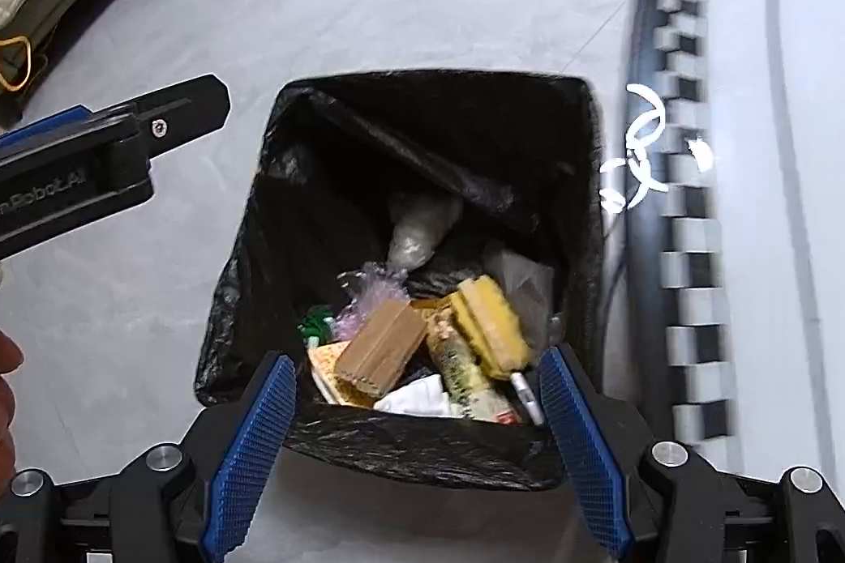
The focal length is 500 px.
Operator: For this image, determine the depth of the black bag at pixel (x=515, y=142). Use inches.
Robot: About 19.2 in
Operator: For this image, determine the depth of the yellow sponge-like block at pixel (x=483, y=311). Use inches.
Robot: About 19.9 in
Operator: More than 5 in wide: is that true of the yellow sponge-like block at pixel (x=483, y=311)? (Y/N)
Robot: N
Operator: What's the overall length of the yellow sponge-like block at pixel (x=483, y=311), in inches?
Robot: About 4.3 in
